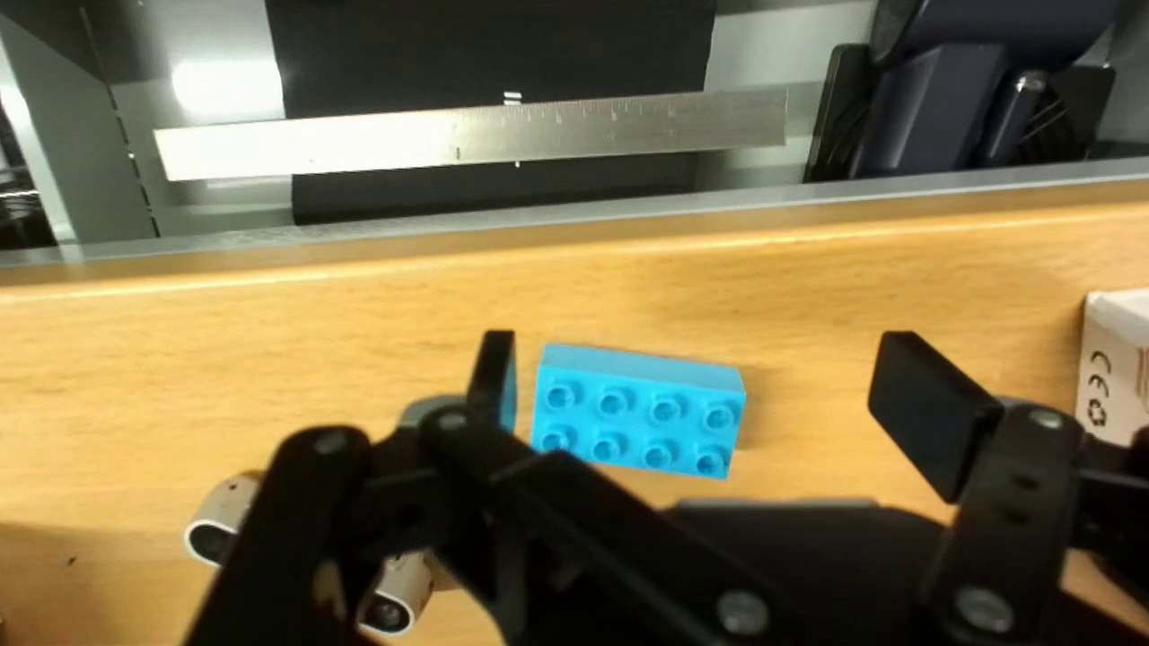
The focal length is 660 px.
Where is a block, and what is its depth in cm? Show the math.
Location: (637, 414)
Endpoints: (534, 396), (740, 426)
Size in the image = sqrt((740 - 534)^2 + (426 - 396)^2) = 208 px
Physical size ≈ 6.5 cm
Depth = focal length * physical size / size in the image = 660 * 6.5 / 208 = 20.6 cm
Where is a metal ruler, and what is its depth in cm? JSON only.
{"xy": [476, 135], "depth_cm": 30.7}
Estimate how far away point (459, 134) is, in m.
0.307
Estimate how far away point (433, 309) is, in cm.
21.7
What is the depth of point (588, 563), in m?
0.080
